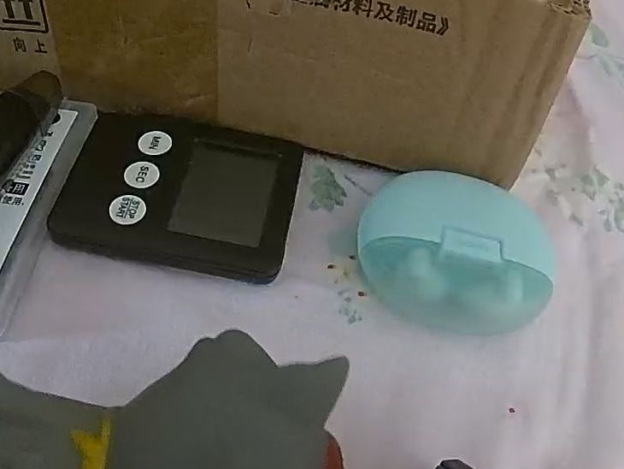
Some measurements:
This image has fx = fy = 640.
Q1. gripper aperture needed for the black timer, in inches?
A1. Somewhere near 2.7 in.

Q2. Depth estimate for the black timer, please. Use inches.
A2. Close to 7.3 in.

